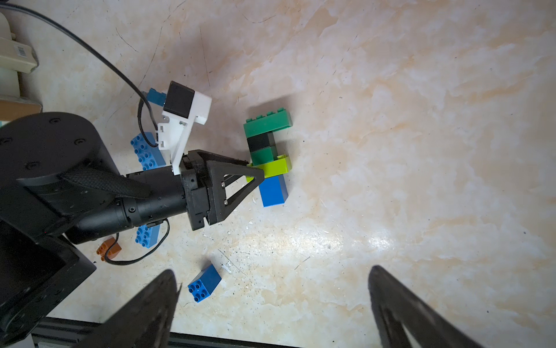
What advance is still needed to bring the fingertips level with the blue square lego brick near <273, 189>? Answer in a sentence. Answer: The along-axis distance from the fingertips to the blue square lego brick near <273, 189> works out to 17.2 centimeters.
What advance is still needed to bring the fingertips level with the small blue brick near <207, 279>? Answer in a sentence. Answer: The along-axis distance from the fingertips to the small blue brick near <207, 279> works out to 15.6 centimeters.
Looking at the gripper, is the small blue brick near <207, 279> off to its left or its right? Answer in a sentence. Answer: Relative to the gripper, the small blue brick near <207, 279> is on the left.
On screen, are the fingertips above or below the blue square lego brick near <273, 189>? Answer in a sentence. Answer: In the image, the fingertips are below the blue square lego brick near <273, 189>.
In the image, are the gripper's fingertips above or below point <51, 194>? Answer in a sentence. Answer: The gripper's fingertips appear below point <51, 194> in the image.
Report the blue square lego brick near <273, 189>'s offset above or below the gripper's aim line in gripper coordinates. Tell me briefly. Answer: Shift 6.0 centimeters down.
